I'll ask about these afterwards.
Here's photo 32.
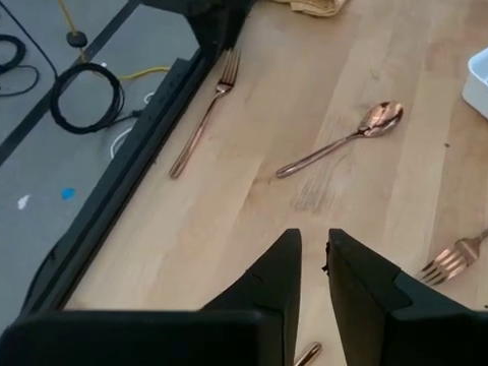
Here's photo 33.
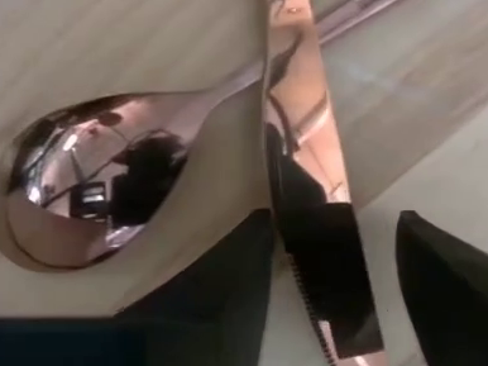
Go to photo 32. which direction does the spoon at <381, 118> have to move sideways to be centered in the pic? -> left
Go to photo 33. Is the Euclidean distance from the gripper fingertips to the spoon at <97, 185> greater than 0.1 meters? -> no
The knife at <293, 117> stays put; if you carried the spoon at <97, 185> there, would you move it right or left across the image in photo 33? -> right
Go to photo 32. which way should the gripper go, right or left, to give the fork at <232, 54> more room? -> right
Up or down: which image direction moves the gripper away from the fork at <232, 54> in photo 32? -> down
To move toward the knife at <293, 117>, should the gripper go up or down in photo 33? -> up
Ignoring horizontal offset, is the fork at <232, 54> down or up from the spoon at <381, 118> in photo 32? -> up
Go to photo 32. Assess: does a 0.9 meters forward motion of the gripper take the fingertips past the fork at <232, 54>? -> yes
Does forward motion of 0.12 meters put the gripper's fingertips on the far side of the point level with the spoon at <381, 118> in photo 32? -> no
